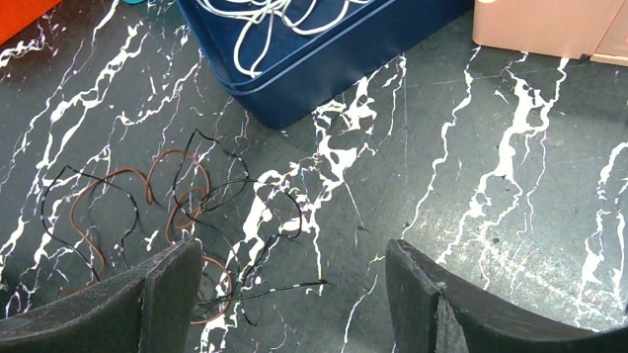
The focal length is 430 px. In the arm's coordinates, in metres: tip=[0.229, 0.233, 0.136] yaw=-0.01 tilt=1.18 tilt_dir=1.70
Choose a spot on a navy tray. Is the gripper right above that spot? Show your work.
Navy tray: at (338, 65)
Going straight down, the gripper lands at: (363, 280)
Error right in the image ≈ -0.003 m
Error up in the image ≈ 0.129 m
Image right, in the arm's axes = (cos(yaw), sin(yaw)) = (cos(-0.01), sin(-0.01)) = (1.000, -0.010)
Image up, in the arm's axes = (-sin(yaw), cos(yaw)) = (0.010, 1.000)
Move = error right × image right + error up × image up = -0.003 × (1.000, -0.010) + 0.129 × (0.010, 1.000) = (-0.002, 0.129) m
Goal = tip + move = (0.229, 0.233) + (-0.002, 0.129) = (0.227, 0.362) m
Distance to move = √((-0.002)² + 0.129²) = 0.129 m
Lined up (within 0.02 m)? 0.129 ≥ 0.02, so no
